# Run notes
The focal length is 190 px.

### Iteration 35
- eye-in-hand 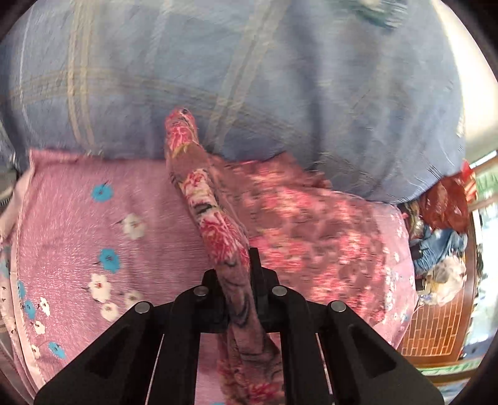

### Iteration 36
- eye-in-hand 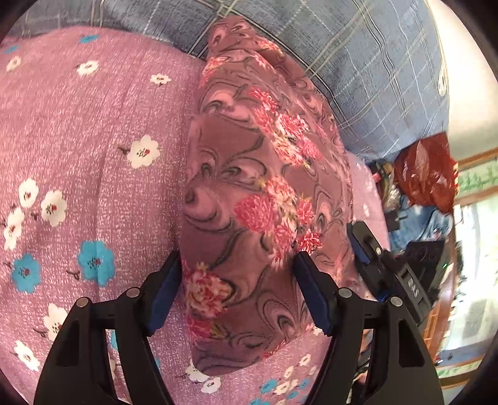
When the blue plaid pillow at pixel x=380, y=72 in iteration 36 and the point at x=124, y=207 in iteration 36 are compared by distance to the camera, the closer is the point at x=124, y=207 in iteration 36.
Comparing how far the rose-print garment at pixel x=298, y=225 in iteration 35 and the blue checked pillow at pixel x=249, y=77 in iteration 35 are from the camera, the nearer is the blue checked pillow.
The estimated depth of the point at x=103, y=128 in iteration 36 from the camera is 10.4 cm.
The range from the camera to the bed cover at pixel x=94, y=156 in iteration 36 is 9.7 cm.
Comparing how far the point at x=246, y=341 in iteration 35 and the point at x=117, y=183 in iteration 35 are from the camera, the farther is the point at x=117, y=183 in iteration 35.
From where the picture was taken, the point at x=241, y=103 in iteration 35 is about 18.9 cm away.
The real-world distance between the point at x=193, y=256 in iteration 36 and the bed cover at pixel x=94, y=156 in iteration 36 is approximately 9.5 cm.
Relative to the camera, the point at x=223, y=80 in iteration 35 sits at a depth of 15.8 cm.
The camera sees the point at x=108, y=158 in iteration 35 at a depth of 19.9 cm.
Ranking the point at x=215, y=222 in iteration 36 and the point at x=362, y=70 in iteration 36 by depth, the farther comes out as the point at x=362, y=70 in iteration 36.
